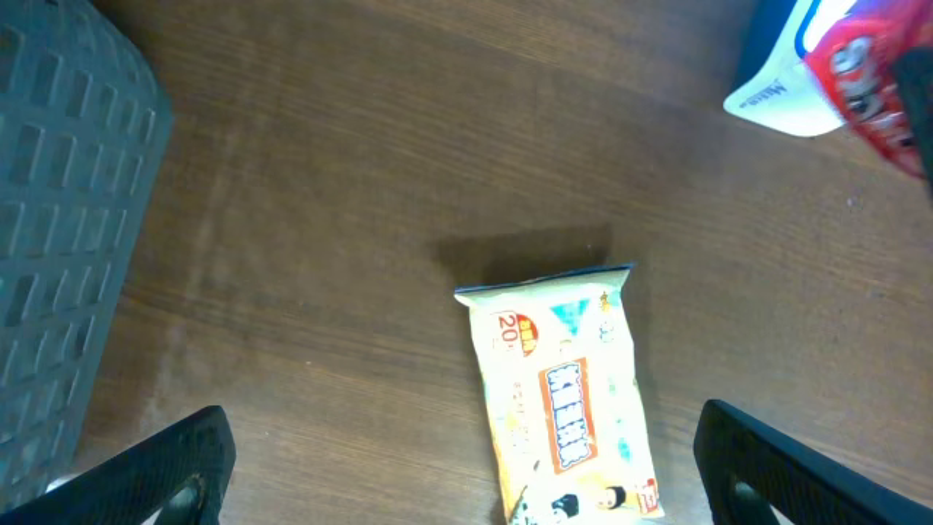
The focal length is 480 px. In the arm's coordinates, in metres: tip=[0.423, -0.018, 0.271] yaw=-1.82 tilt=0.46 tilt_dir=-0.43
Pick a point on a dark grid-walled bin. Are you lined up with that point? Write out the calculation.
Dark grid-walled bin: at (85, 111)
Spot straight below the gripper: (434, 303)
Error right in the image ≈ -0.183 m
Error up in the image ≈ 0.108 m
Image right, in the arm's axes = (cos(yaw), sin(yaw)) = (cos(-1.82), sin(-1.82)) = (-0.247, -0.969)
Image up, in the arm's axes = (-sin(yaw), cos(yaw)) = (0.969, -0.247)
Move = error right × image right + error up × image up = -0.183 × (-0.247, -0.969) + 0.108 × (0.969, -0.247) = (0.150, 0.151) m
New position = tip + move = (0.423, -0.018) + (0.150, 0.151) = (0.573, 0.133) m
Distance to move = √(0.150² + 0.151²) = 0.213 m
Lined up (within 0.02 m)? 0.213 ≥ 0.02, so no
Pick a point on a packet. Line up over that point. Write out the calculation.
Packet: at (548, 327)
Spot straight below the gripper: (434, 303)
Error right in the image ≈ 0.082 m
Error up in the image ≈ -0.014 m
Image right, in the arm's axes = (cos(yaw), sin(yaw)) = (cos(-1.82), sin(-1.82)) = (-0.247, -0.969)
Image up, in the arm's axes = (-sin(yaw), cos(yaw)) = (0.969, -0.247)
Move = error right × image right + error up × image up = 0.082 × (-0.247, -0.969) + (-0.014) × (0.969, -0.247) = (-0.034, -0.076) m
New position = tip + move = (0.423, -0.018) + (-0.034, -0.076) = (0.389, -0.094) m
Distance to move = √((-0.034)² + (-0.076)²) = 0.083 m
Lined up before the move (within 0.02 m)? 0.083 ≥ 0.02, so no
